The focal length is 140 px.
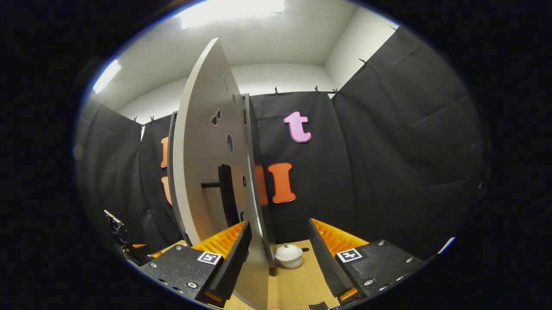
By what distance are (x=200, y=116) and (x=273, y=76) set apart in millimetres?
1508

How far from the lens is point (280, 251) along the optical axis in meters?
0.430

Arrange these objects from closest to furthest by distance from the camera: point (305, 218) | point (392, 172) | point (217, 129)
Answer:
point (217, 129) < point (392, 172) < point (305, 218)

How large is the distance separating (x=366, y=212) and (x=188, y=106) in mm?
850

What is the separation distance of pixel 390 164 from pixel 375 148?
0.125 meters

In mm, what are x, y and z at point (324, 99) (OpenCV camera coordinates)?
(311, -442, 803)

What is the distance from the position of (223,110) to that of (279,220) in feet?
2.192

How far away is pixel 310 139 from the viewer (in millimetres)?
746

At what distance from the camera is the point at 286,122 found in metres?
0.761

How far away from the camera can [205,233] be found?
10.9cm

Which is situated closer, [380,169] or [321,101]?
[380,169]

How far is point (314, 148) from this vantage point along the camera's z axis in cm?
73.7

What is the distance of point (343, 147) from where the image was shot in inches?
29.12

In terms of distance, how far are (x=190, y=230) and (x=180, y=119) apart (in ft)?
0.415

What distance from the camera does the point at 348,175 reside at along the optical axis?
70.9 cm

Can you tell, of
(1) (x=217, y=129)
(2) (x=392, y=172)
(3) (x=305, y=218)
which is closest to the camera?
(1) (x=217, y=129)

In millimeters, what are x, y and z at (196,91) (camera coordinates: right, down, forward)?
(-100, -93, 130)

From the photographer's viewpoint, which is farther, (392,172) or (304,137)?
(304,137)

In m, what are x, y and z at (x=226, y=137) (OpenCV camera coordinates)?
(-0.097, -0.044, 0.246)

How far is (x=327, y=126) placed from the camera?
76.1cm

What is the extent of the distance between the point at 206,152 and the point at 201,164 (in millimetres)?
25

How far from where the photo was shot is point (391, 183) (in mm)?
458
